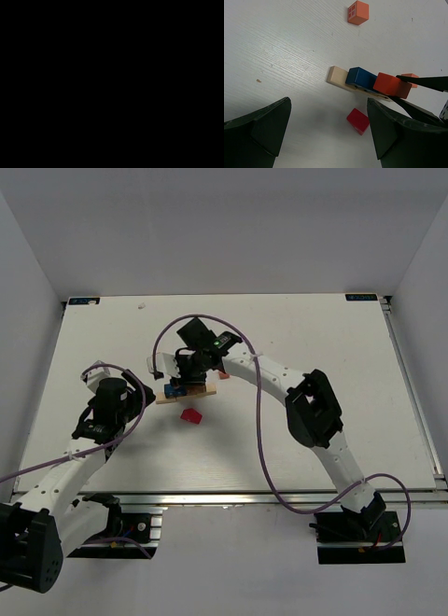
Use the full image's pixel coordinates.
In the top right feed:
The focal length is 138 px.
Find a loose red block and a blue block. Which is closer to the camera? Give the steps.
Loose red block: pixel (357, 121), depth ≈ 27.1 cm
Blue block: pixel (361, 78), depth ≈ 23.8 cm
Comparison: 23.8 < 27.1
Closer: blue block
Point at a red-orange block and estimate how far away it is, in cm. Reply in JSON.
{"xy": [392, 86], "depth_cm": 21.1}
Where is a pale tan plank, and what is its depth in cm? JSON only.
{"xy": [338, 74], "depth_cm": 25.1}
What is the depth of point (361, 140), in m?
0.296
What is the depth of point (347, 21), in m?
0.277
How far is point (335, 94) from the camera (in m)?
0.266
